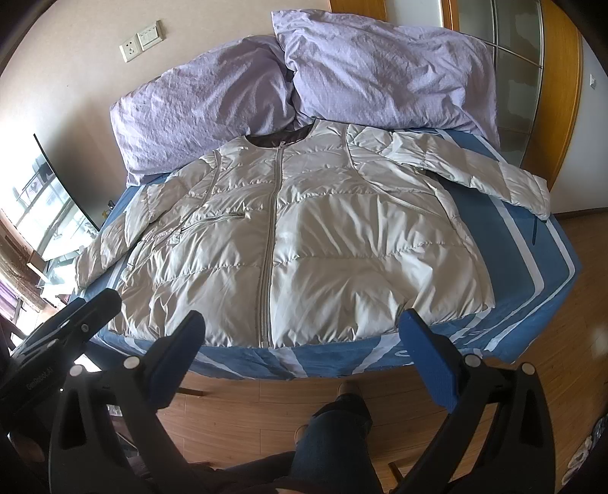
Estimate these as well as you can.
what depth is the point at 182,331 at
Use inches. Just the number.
3.4
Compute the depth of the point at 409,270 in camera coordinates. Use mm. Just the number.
254
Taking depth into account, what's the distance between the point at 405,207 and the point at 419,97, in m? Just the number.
0.421
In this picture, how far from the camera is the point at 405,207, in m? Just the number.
0.301
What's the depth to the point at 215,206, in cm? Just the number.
36.6
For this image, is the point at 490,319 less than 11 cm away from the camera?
No
